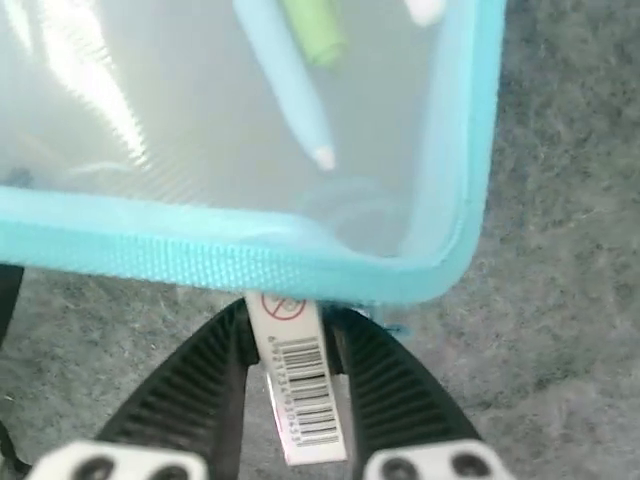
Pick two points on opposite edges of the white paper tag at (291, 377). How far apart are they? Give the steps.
True span ≈ 1.7 cm
Endpoints: (267, 383), (328, 368)
Span in the image = √((328 - 267)² + (383 - 368)²) = 63 px
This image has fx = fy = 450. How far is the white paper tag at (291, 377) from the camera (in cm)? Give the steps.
Depth = focal length × true span / span in the image = 450 × 1.7 / 63 = 12.1 cm
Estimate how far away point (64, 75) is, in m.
0.186
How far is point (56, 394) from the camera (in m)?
0.242
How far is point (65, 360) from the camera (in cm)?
23.4
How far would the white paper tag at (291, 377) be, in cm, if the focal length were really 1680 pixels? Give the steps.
Depth = focal length × true span / span in the image = 1680 × 1.7 / 63 = 45.3 cm
